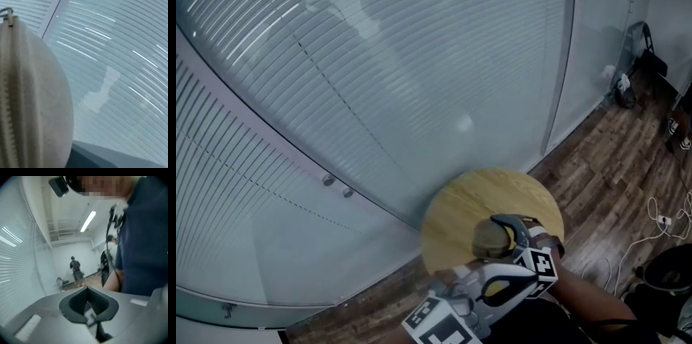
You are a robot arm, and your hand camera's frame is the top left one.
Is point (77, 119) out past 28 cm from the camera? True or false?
true

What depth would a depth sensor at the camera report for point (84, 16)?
roughly 43.5 cm

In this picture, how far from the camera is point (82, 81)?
roughly 45.5 cm

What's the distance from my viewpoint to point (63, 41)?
roughly 44.9 cm

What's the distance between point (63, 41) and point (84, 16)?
roughly 13.9 cm

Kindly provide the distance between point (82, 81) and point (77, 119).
roughly 15.7 cm

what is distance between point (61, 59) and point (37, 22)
roughly 22.2 cm

